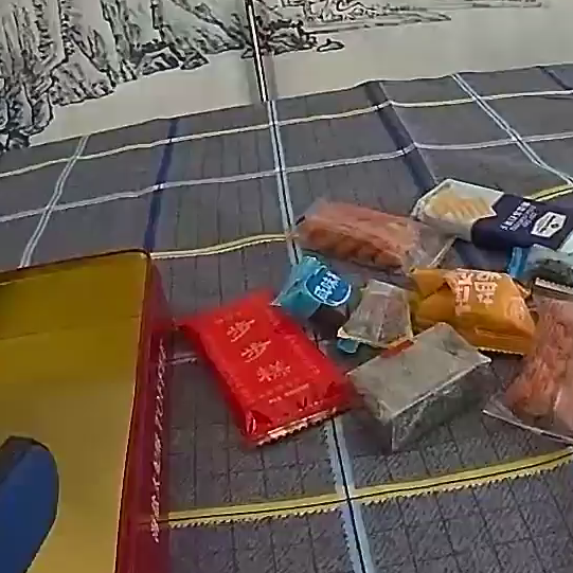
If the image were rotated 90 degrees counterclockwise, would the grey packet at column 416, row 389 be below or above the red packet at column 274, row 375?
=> above
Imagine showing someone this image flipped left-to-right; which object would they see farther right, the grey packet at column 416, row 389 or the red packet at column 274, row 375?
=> the red packet
